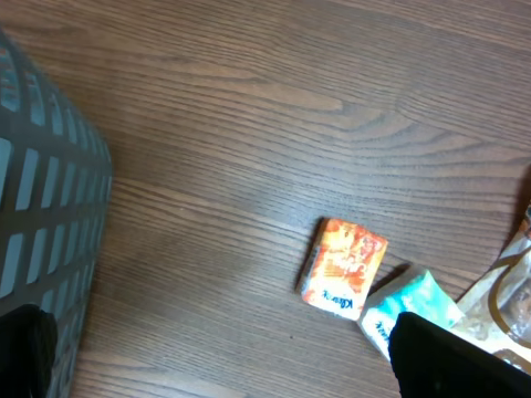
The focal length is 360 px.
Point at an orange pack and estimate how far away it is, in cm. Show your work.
Position in the image: (342, 265)
Edges: (324, 310), (358, 225)
Apparent size = sqrt((358 - 324)**2 + (310 - 225)**2) = 92 px
Physical size ~ 7.7 cm
Distance from the camera = focal length * physical size / apparent size = 360 * 7.7 / 92 = 30.1 cm
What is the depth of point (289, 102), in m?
0.333
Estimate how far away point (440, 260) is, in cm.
32.8
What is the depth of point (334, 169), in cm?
33.1
